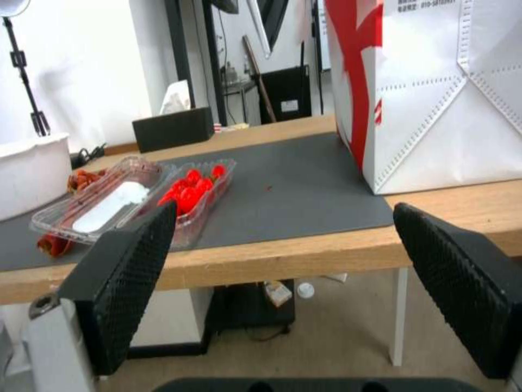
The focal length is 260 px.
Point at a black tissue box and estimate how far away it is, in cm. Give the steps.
Location: (185, 127)
Endpoints: (136, 137), (213, 122)
Span in the image = √((213 - 136)² + (137 - 122)²) = 78 px
Actual span ≈ 24.2 cm
Depth = focal length · actual span / span in the image = 260 · 24.2 / 78 = 80.7 cm
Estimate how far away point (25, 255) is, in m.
0.365
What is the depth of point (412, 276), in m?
1.377
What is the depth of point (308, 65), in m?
2.654
